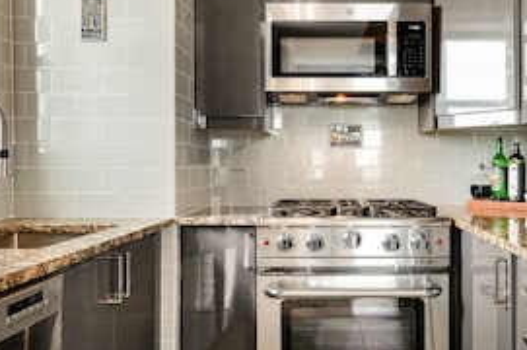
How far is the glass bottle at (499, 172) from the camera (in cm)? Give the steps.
Endpoints: (499, 136), (498, 200)
True size ≈ 30.2 cm
Size in pixels = sqrt((499 - 498)^2 + (200 - 136)^2) = 64 px
Focal length ≈ 640 px
Depth = focal length * true size / size in pixels = 640 * 30.2 / 64 = 302.0 cm
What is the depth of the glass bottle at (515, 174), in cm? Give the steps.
Endpoints: (516, 140), (516, 202)
True size ≈ 28.3 cm
Size in pixels = 202 - 140 = 62 px
Depth = focal length * true size / size in pixels = 640 * 28.3 / 62 = 292.1 cm
